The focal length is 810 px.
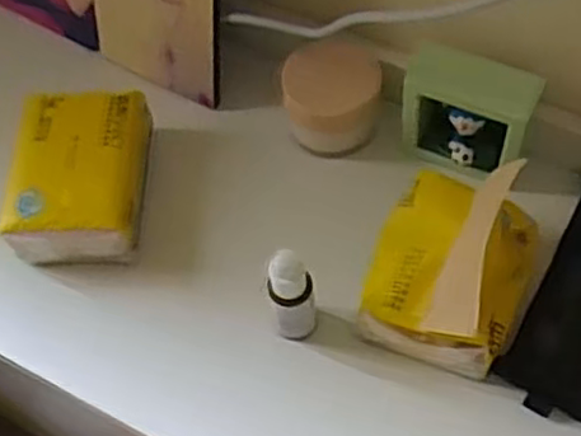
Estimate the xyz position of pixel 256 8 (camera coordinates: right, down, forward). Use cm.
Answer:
(-2.9, -17.9, 69.4)

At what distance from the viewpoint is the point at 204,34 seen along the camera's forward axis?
2.250 feet

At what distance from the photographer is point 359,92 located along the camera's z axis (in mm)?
676

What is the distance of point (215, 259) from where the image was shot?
2.299ft

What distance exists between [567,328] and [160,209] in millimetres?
343

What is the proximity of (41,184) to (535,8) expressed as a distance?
1.324ft

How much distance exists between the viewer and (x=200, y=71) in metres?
0.715

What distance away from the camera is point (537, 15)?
596 millimetres

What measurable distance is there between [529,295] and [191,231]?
0.927ft

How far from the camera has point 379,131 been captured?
2.296 feet

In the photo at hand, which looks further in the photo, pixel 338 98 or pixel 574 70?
pixel 338 98

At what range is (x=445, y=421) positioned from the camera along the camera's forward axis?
2.317ft

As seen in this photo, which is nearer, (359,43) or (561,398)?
(561,398)

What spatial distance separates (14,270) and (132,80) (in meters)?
0.207

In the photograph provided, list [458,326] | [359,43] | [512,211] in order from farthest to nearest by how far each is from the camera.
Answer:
1. [359,43]
2. [512,211]
3. [458,326]

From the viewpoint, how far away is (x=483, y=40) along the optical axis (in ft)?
2.029

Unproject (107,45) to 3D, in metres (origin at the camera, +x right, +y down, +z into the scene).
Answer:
(-0.169, -0.160, 0.762)

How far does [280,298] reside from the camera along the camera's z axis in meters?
0.570

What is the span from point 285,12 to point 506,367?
1.126 ft

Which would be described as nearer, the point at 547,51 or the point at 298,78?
the point at 547,51

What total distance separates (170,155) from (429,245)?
0.817 ft

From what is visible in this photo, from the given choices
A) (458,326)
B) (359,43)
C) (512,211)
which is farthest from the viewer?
(359,43)

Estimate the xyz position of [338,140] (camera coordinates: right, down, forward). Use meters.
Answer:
(0.041, -0.066, 0.692)
